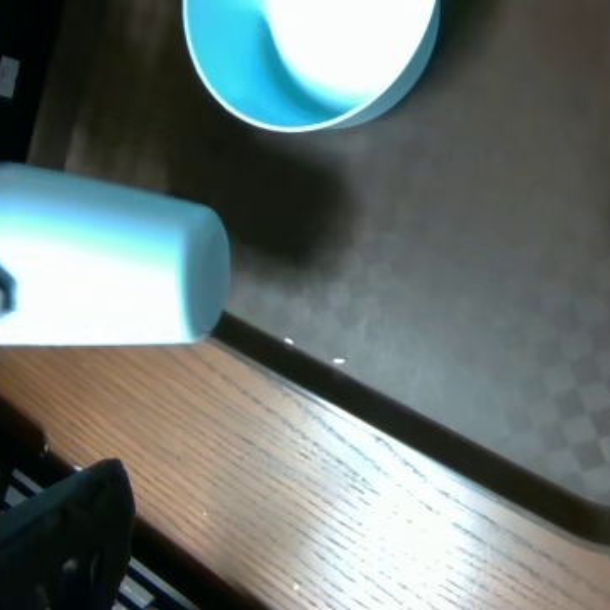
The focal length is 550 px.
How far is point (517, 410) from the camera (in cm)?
25.9
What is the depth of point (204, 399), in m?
0.320
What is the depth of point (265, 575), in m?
0.316
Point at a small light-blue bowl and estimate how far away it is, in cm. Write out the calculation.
Pixel: (310, 65)
Opposite edges: (195, 66), (424, 66)
Size in the image = 424 − 195 = 229 px
Actual size ≈ 10.4 cm
Depth = focal length × actual size / size in the image = 550 × 10.4 / 229 = 25.0 cm
